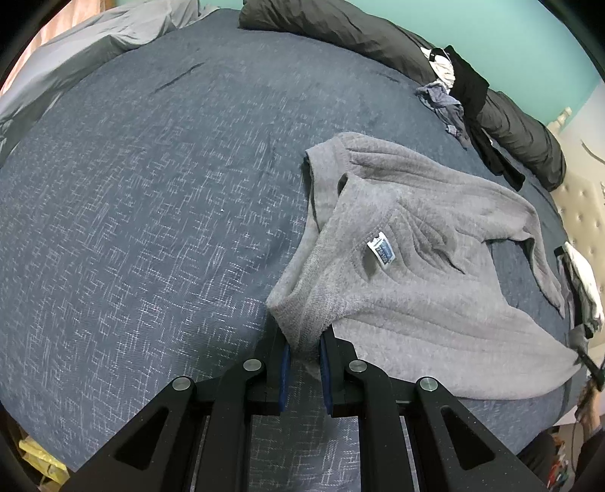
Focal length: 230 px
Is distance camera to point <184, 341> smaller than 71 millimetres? no
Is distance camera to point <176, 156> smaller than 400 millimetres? yes
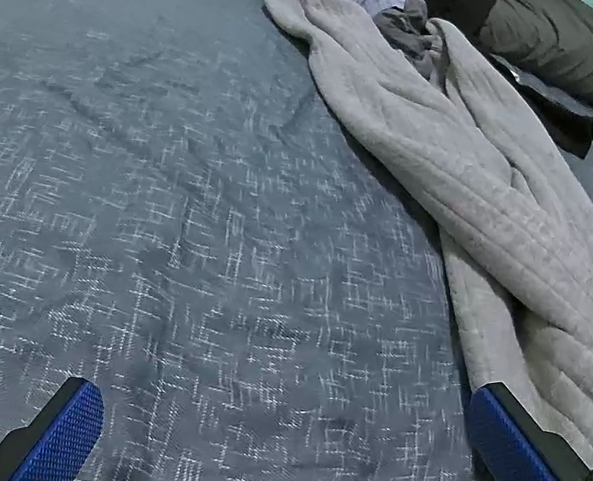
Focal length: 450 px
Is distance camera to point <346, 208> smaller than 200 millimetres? no
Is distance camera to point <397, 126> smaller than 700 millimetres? yes
